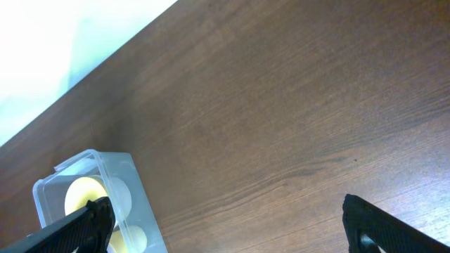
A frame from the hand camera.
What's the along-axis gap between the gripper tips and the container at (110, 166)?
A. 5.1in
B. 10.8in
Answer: B
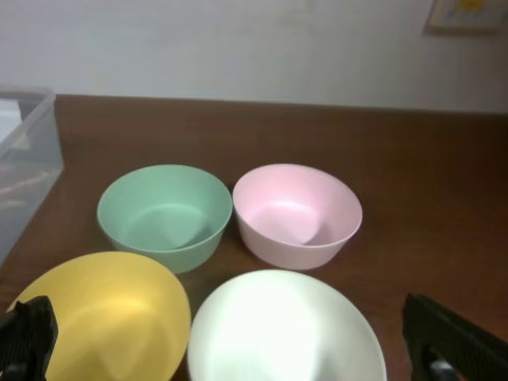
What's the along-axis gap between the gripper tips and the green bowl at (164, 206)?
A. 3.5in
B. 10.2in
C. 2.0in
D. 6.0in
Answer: B
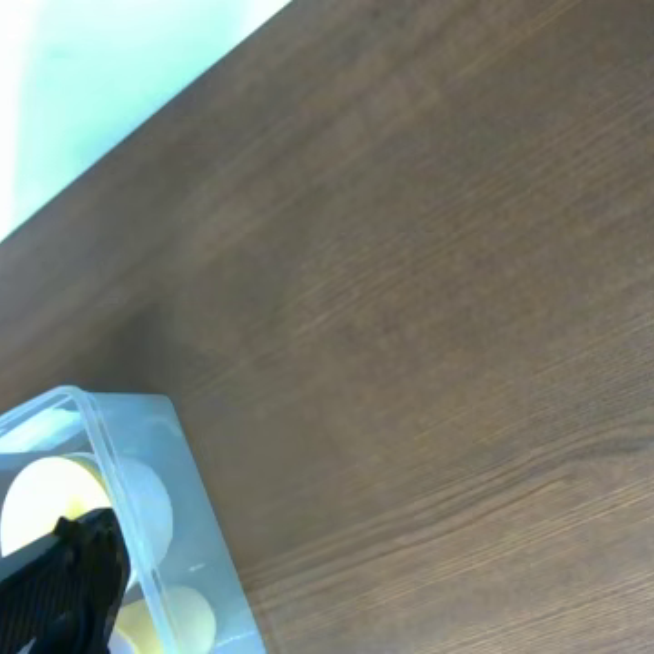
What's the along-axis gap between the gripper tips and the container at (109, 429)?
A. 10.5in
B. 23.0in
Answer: A
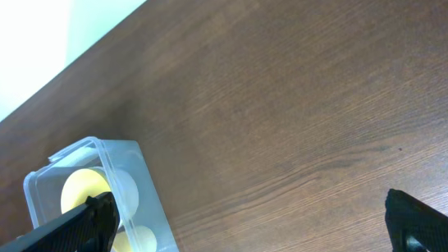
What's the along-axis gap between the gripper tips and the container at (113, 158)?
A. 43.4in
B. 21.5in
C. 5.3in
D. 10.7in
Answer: D
